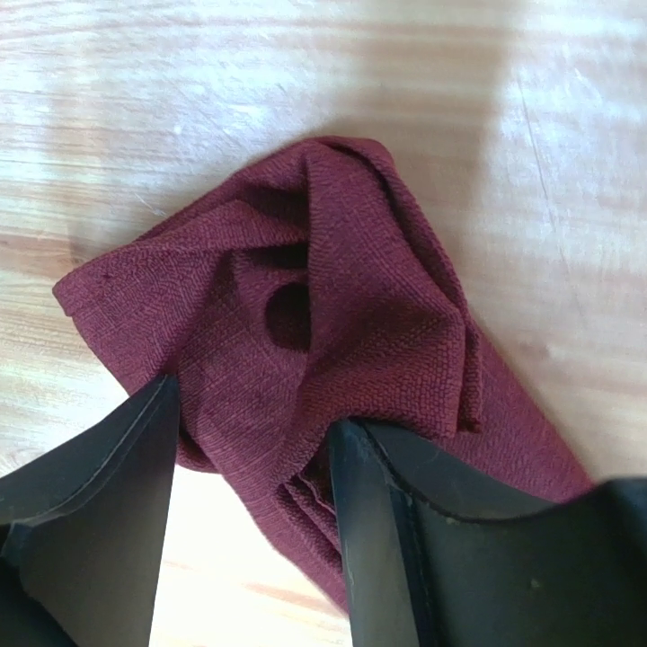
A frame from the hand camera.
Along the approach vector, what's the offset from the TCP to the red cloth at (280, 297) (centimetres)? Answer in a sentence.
The approach depth from the fingertips to the red cloth is about 2.3 centimeters.
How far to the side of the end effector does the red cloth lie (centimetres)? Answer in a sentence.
Seen from the wrist camera, the red cloth is offset from the fingertips by 0.8 centimeters right.
